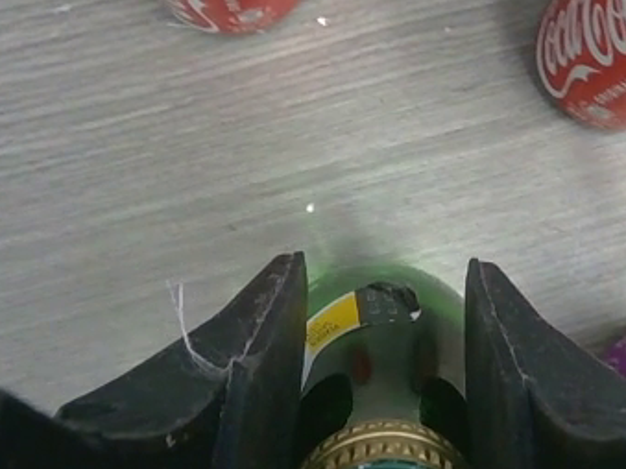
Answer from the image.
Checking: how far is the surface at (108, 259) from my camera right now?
Approx. 11.0in
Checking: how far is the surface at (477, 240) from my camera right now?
Approx. 10.9in
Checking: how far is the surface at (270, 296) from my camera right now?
Approx. 4.8in
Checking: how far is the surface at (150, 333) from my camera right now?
Approx. 11.0in
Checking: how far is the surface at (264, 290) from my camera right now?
Approx. 4.9in
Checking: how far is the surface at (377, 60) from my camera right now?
Approx. 11.0in
